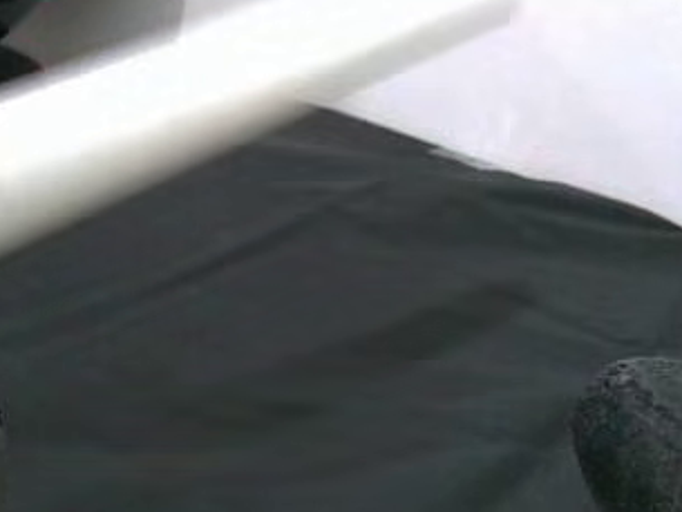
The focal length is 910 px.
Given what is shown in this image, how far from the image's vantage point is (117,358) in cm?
33.4

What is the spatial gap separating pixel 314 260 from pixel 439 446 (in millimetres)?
148

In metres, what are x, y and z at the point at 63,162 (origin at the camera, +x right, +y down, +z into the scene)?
(-0.061, -0.021, 0.196)

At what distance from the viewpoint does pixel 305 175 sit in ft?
1.84

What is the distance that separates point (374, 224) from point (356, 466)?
221 mm

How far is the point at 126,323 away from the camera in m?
0.36

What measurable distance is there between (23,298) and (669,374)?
309 millimetres

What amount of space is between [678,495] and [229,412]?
0.808 feet

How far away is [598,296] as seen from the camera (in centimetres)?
47.0

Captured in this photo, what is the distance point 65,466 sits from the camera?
272 millimetres

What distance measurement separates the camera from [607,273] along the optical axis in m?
0.50

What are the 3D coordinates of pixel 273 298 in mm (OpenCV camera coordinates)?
(-31, 19, 403)

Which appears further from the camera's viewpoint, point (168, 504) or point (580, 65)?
point (580, 65)

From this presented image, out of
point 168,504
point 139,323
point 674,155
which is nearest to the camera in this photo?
point 168,504

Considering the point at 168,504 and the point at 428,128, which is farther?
the point at 428,128

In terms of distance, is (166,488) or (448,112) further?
(448,112)

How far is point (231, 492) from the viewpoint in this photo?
27.7cm

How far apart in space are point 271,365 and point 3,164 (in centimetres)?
18.4

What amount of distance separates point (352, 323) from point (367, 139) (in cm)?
28.3

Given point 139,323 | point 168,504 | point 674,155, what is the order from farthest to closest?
point 674,155 → point 139,323 → point 168,504

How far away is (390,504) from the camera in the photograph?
0.946 feet

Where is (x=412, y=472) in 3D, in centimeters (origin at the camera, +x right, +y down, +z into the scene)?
(2.3, 7.3, 30.6)

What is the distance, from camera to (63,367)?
0.32 metres
